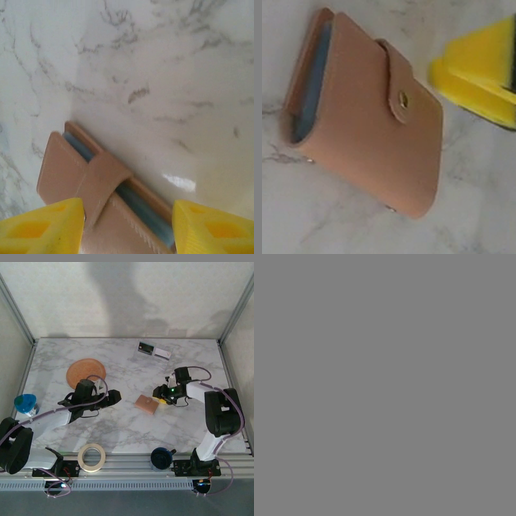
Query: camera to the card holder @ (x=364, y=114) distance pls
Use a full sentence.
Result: The z-distance from the camera to the card holder @ (x=364, y=114) is 24.1 cm.
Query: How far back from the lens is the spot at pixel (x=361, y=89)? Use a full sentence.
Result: The distance between the lens and the spot at pixel (x=361, y=89) is 24.3 cm.
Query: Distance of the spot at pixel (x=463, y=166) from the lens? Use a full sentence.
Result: The spot at pixel (x=463, y=166) sits 38.0 cm from the camera.
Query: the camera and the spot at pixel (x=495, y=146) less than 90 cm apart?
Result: Yes.
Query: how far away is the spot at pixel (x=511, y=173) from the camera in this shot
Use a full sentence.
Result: The depth of the spot at pixel (x=511, y=173) is 45.3 cm.
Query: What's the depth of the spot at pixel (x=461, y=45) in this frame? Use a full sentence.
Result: The spot at pixel (x=461, y=45) has a depth from the camera of 27.2 cm.
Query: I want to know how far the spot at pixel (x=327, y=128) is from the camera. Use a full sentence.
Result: In this image, the depth of the spot at pixel (x=327, y=128) is roughly 21.8 cm.
